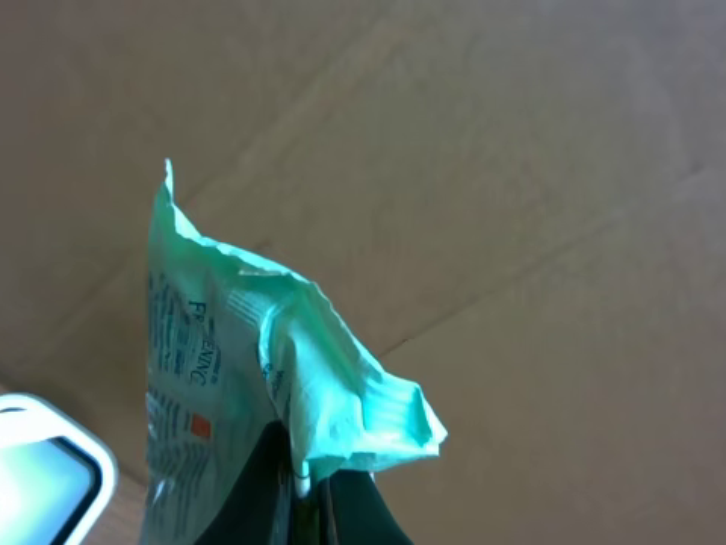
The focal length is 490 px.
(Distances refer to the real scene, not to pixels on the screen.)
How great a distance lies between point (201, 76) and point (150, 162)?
5.5cm

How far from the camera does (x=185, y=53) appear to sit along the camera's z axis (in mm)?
221

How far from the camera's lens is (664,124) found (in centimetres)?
23.1

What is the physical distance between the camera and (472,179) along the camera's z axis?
245mm

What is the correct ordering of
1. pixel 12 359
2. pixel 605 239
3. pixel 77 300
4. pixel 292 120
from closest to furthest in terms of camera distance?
pixel 292 120 < pixel 605 239 < pixel 77 300 < pixel 12 359

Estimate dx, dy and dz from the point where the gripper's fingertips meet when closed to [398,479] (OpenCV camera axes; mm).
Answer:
(34, 112, 257)

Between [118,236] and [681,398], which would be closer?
[118,236]

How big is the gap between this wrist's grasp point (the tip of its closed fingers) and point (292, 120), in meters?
0.18

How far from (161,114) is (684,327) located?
298 millimetres

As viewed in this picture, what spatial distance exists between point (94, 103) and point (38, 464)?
0.19 meters

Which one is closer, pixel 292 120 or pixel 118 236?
pixel 292 120

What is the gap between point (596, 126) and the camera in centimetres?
23.2

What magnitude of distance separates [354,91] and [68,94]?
5.70 inches

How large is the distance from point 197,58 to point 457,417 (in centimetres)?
25.6

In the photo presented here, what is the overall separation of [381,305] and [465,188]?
0.08m

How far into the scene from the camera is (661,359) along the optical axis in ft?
0.96

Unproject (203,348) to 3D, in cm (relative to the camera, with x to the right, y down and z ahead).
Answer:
(-3.5, 1.7, 10.5)

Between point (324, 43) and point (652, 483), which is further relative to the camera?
point (652, 483)

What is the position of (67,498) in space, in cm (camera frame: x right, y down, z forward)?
(-16.0, 12.3, 25.0)

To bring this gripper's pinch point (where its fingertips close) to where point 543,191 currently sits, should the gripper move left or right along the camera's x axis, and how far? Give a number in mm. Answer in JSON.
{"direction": "right", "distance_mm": 97}

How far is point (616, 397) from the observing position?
12.06 inches

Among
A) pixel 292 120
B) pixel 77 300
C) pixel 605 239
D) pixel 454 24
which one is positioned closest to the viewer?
pixel 454 24

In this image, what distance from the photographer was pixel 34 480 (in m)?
0.24

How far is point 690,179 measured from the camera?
0.794ft

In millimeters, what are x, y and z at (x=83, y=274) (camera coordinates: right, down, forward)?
(-171, 1, 284)

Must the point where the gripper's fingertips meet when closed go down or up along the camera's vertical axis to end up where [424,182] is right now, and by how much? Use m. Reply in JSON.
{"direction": "up", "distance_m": 0.079}

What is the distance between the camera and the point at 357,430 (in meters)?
0.08
